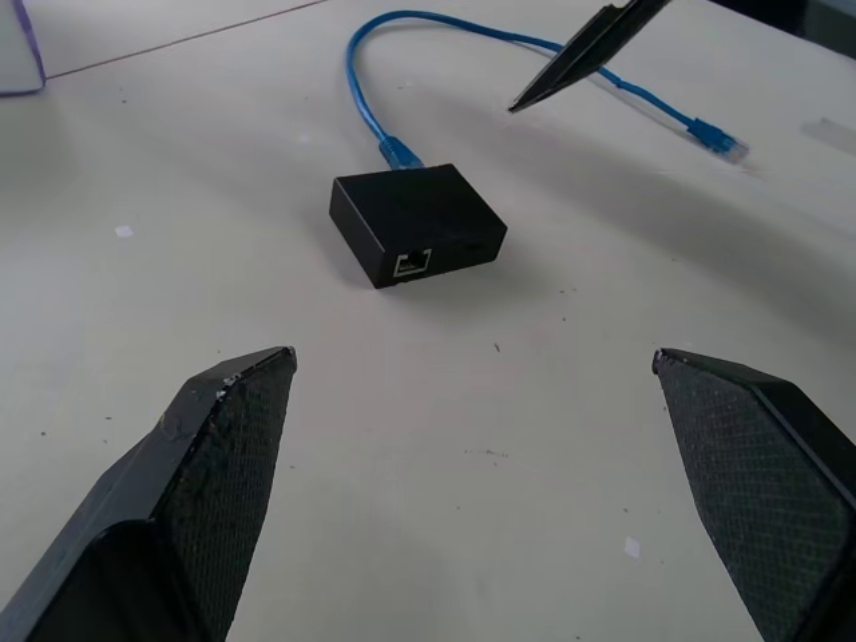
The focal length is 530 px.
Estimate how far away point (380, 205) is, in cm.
20.3
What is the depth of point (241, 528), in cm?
7.6
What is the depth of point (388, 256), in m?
0.19
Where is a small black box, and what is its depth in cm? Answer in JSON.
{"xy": [411, 224], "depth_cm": 20.0}
